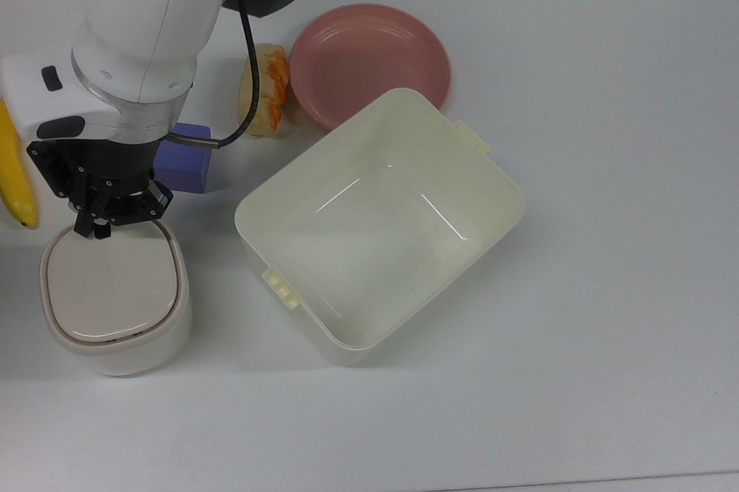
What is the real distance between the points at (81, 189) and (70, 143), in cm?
7.1
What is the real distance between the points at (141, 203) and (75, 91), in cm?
15.3
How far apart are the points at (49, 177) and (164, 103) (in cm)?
18.2
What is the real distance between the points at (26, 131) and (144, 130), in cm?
8.1
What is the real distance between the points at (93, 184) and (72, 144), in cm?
7.0
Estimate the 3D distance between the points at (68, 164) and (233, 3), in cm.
19.5
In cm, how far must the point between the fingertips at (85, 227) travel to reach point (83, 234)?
1.3
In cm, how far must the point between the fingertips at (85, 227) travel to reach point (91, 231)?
1.6
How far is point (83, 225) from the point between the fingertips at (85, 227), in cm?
2.1
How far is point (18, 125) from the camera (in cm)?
52.6
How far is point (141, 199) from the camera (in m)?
0.66
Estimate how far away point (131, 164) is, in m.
0.60
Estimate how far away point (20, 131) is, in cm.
52.6
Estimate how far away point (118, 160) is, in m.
0.59
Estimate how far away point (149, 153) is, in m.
0.61
